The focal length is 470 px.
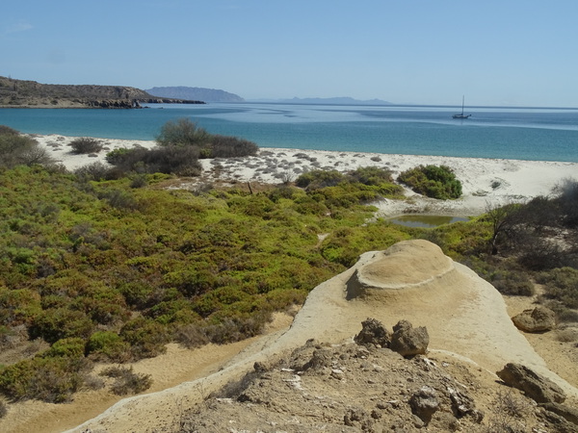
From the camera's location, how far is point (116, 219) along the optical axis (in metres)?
22.8

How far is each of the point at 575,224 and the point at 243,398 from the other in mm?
21979

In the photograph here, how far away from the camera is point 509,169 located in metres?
43.3

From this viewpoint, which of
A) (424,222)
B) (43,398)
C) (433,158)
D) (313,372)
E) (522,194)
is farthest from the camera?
(433,158)

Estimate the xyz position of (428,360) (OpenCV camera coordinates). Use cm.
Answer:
(265, 274, 902)

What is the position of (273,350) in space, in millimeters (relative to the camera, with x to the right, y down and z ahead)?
(-359, 3038, 10711)

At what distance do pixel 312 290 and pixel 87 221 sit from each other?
12.1 meters

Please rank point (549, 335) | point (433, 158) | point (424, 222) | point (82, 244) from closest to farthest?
point (549, 335), point (82, 244), point (424, 222), point (433, 158)

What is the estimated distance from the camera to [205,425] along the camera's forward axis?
6520 millimetres

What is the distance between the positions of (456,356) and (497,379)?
917mm

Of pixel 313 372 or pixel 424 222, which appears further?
pixel 424 222

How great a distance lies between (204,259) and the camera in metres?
18.3

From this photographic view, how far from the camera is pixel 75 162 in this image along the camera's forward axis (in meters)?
41.7

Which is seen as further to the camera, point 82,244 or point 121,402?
point 82,244

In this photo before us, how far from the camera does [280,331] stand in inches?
505

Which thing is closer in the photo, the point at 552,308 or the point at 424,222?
the point at 552,308

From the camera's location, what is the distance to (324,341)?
36.6ft

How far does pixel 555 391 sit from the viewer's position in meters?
8.56

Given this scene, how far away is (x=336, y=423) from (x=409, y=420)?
1.17m

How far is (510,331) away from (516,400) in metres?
4.26

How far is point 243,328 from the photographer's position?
13227 mm

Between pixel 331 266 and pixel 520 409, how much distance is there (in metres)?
11.2

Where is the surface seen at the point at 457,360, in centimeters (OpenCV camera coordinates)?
(343, 294, 966)
